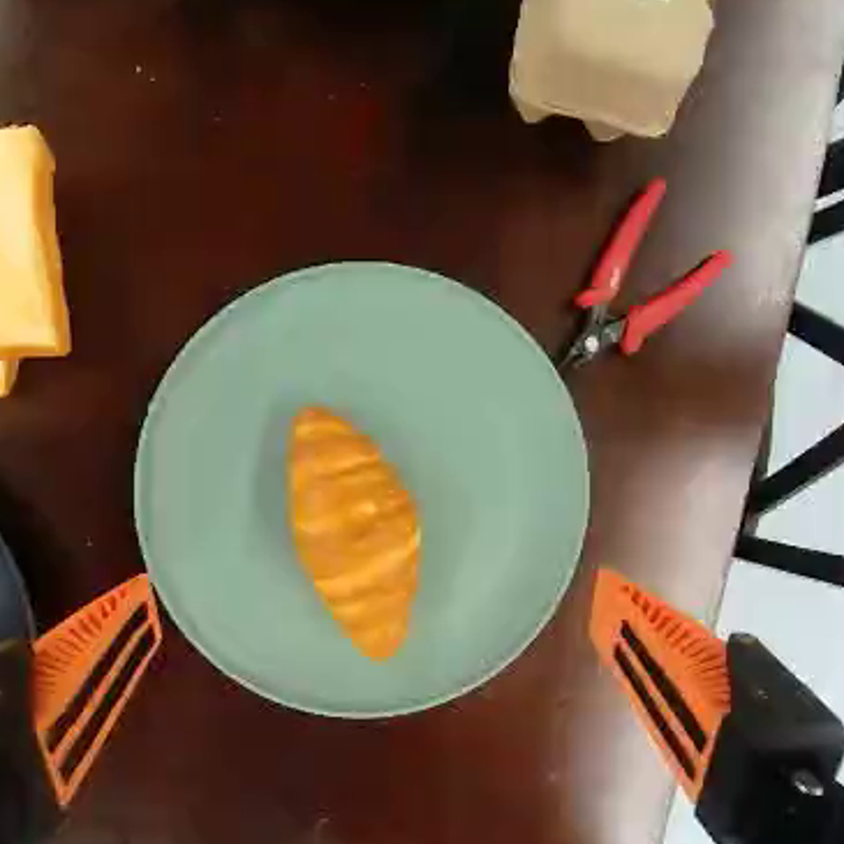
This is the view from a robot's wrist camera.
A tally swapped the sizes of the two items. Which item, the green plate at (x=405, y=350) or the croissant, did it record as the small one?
The green plate
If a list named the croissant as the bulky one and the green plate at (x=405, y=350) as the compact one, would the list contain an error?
Yes
